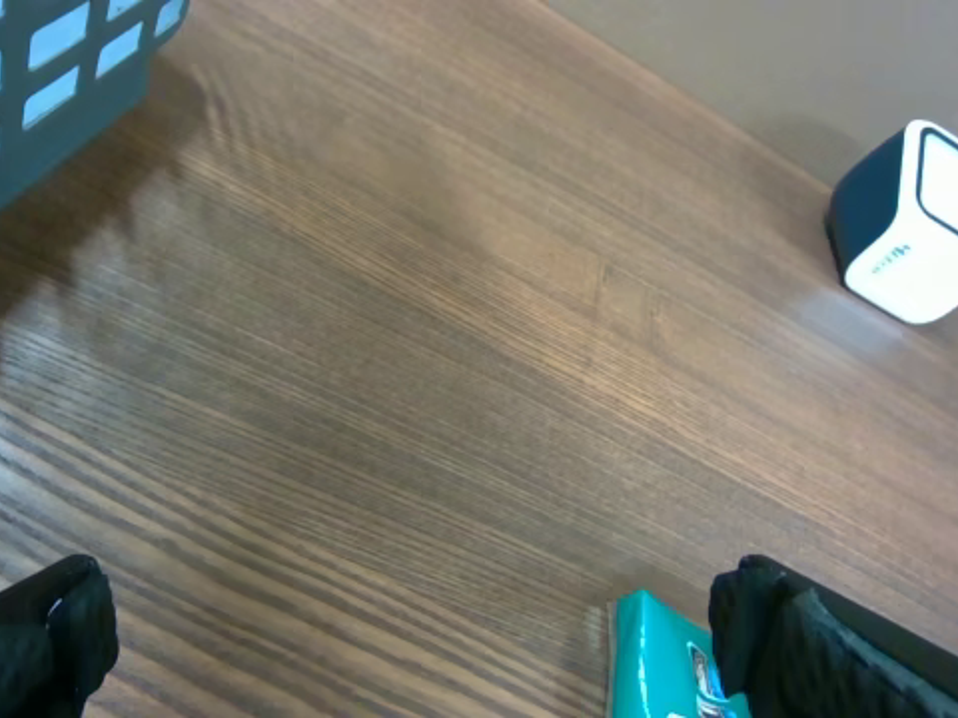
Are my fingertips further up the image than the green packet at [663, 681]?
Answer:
yes
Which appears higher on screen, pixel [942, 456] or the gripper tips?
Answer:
pixel [942, 456]
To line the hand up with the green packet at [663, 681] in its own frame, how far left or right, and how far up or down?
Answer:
right 79 millimeters; down 114 millimeters
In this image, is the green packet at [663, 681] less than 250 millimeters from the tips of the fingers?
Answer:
yes
